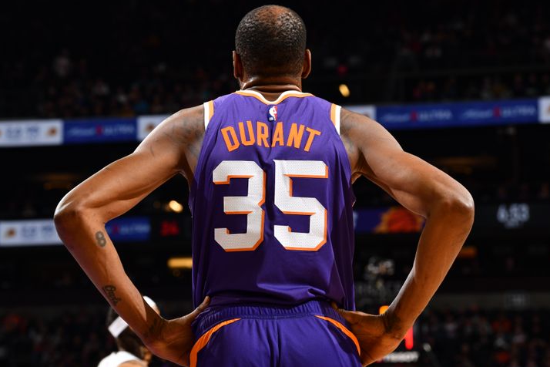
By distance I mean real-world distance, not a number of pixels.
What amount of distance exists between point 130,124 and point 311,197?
22.9 m

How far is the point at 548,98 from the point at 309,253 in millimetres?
21759

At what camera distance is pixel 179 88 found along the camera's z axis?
26619 mm

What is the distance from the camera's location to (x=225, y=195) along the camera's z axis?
248 cm

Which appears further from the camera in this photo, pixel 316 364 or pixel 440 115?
pixel 440 115

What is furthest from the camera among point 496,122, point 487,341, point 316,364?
point 496,122

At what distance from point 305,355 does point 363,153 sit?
615 millimetres

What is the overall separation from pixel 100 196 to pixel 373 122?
0.82 metres

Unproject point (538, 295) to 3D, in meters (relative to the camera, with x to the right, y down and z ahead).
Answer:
(7.25, 3.08, 24.37)

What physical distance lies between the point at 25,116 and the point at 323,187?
2492cm

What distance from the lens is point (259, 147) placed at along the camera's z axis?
2.51 metres

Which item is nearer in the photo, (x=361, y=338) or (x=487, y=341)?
(x=361, y=338)

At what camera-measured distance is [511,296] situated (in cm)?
2439

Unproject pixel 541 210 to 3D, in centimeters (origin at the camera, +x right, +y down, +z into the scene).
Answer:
(695, 69, 2311)

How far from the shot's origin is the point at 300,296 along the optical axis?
95.5 inches

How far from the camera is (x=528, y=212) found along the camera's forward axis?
23184 mm

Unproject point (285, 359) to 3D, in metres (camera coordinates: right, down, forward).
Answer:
(0.03, 0.46, 2.32)

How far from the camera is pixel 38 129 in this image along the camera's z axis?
25273 millimetres

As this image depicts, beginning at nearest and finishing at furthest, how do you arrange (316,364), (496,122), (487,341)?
(316,364) < (487,341) < (496,122)

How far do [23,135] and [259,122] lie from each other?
2372 cm

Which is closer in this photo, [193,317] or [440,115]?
[193,317]

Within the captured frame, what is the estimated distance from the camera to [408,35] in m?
27.1

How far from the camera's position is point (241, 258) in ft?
8.06
